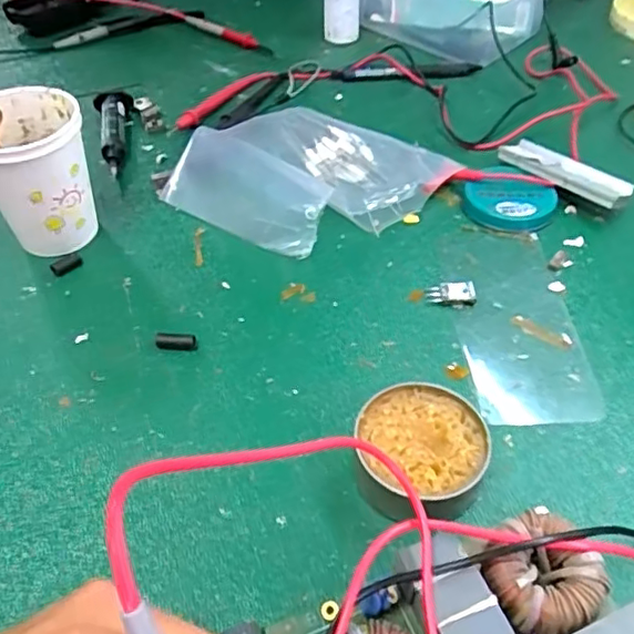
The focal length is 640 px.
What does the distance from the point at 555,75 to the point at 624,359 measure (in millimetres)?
325

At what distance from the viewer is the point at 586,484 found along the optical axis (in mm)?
319

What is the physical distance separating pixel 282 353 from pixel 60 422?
127 mm

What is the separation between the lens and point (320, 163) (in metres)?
0.491

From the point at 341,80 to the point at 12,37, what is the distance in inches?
14.13

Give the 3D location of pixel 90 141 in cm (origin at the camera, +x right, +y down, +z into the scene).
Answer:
(-18.8, -14.6, 53.1)

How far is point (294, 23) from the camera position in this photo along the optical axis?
684 millimetres

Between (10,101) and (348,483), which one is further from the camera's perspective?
(10,101)

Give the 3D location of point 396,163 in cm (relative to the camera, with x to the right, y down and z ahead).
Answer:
(6.0, -11.6, 48.3)

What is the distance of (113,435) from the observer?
34.1cm

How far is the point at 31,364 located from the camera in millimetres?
374

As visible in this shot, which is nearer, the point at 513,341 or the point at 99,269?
the point at 513,341

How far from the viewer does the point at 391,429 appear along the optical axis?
31.1 cm

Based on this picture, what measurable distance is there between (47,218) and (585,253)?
1.156ft

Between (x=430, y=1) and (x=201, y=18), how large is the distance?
24.1 cm

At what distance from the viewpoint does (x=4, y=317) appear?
39.9 centimetres

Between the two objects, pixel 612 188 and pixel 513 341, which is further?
pixel 612 188

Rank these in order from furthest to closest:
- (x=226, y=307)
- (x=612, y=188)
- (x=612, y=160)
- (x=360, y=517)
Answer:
(x=612, y=160)
(x=612, y=188)
(x=226, y=307)
(x=360, y=517)

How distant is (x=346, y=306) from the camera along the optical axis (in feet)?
1.315

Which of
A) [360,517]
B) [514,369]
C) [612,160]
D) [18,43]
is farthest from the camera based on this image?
[18,43]

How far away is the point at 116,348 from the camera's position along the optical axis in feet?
1.253

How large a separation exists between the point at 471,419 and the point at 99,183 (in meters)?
0.338

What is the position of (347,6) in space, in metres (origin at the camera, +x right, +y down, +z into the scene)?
(0.030, -0.302, 0.622)
